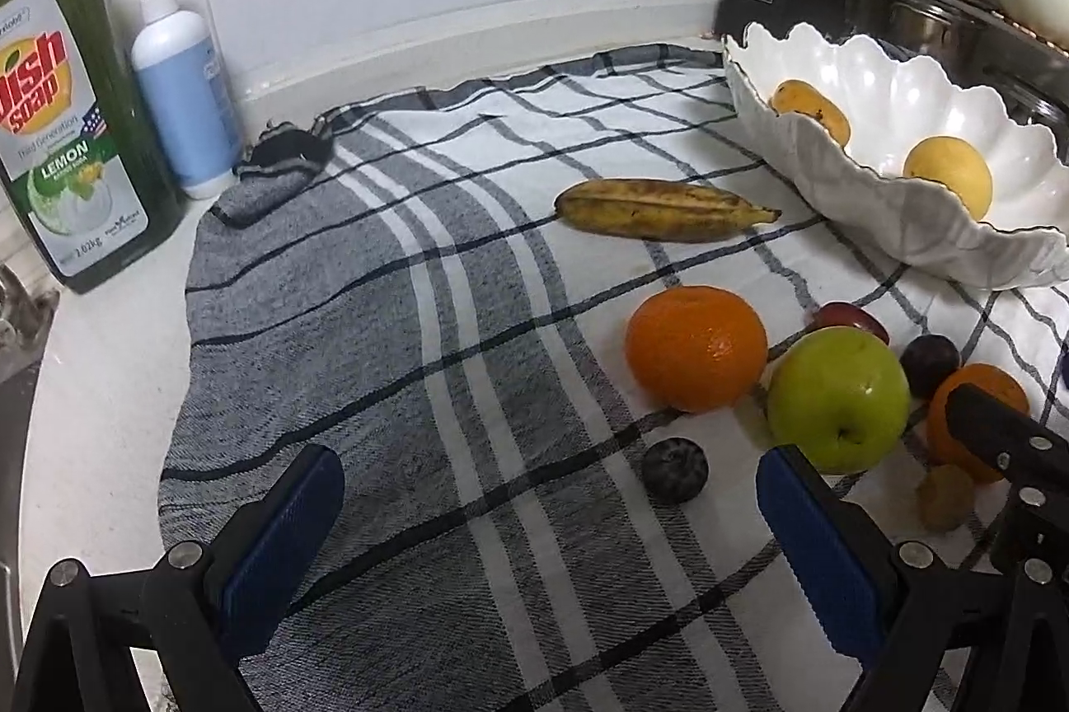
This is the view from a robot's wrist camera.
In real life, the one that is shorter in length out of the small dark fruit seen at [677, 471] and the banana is the small dark fruit.
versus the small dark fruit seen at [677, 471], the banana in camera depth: farther
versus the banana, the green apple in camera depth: closer
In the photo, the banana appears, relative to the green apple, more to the left.
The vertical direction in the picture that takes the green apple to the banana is up.
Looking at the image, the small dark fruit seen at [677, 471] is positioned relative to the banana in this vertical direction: down.
